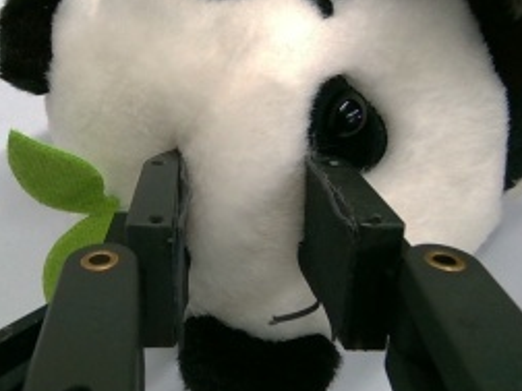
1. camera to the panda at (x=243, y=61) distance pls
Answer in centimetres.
10.4 cm
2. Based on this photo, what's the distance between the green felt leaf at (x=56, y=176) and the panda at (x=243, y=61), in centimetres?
5.1 cm
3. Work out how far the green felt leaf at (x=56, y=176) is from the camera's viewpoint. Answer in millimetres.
105 mm
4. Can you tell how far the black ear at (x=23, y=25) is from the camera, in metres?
0.110 m
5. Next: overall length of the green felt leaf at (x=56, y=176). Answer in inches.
1.1 in
